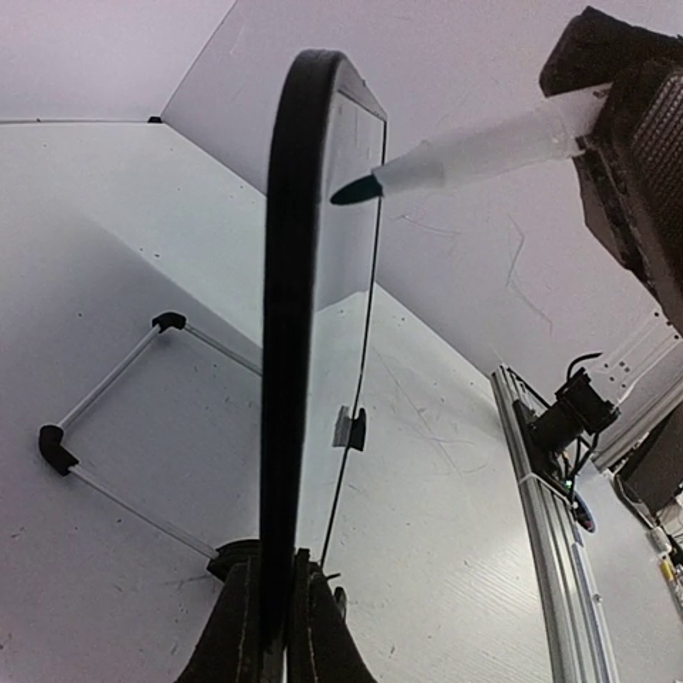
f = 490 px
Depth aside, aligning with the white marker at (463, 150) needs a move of 2.6 cm to the right and 8.4 cm up.
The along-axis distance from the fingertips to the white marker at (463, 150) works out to 0.5 cm.
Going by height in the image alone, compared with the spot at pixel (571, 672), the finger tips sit higher.
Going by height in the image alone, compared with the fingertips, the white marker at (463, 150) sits higher.
